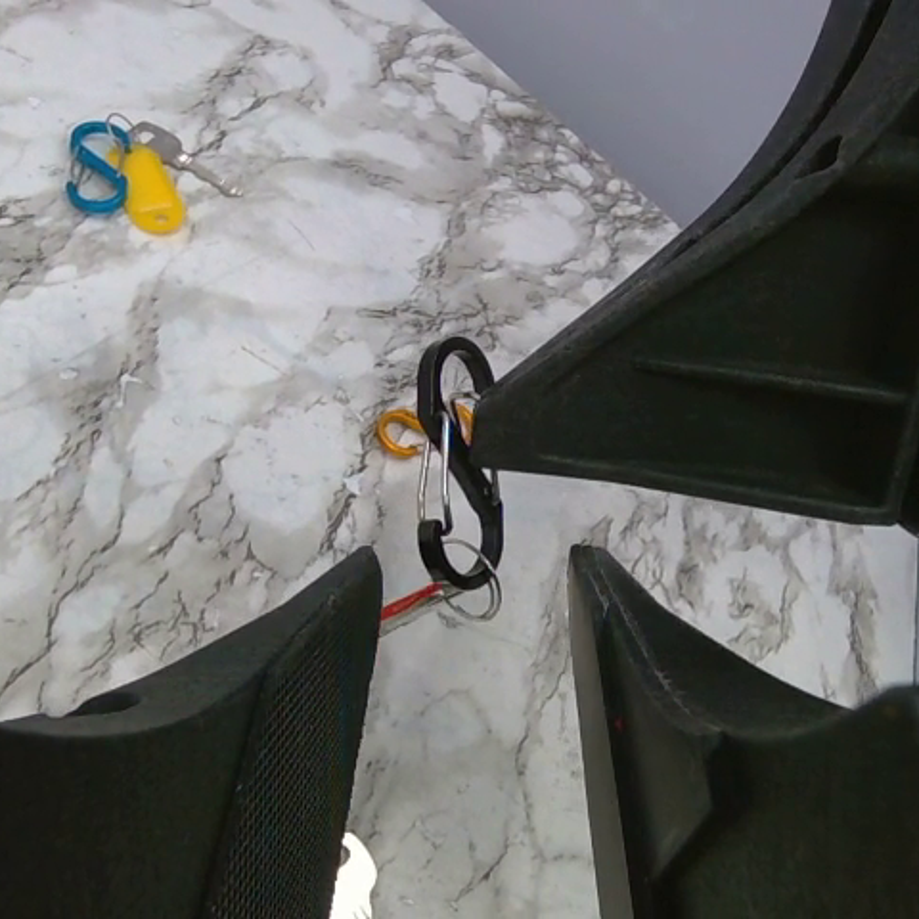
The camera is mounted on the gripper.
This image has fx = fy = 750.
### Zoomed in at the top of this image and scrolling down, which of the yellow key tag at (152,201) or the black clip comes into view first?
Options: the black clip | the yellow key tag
the yellow key tag

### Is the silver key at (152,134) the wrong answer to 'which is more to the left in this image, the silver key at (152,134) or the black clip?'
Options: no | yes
no

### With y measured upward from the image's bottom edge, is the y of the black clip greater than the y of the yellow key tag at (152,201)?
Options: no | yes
no

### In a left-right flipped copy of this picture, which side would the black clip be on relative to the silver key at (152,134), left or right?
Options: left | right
left

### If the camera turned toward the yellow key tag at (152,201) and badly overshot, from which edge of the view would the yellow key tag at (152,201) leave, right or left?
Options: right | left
right

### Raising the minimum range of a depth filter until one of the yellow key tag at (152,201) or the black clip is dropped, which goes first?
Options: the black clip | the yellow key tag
the black clip

